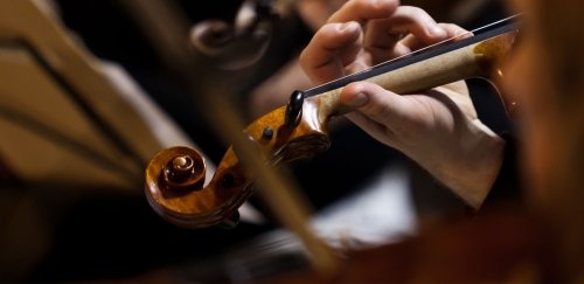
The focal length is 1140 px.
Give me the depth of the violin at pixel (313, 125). around 0.692 m
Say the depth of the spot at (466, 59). around 0.662 m
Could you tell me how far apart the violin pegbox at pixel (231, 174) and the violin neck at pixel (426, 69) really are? around 0.138 m
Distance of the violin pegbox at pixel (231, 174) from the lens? around 0.704 m
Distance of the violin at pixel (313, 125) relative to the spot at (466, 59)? around 0.101 m
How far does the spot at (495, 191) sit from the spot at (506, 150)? around 0.052 m
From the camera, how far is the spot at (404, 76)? around 0.664 m
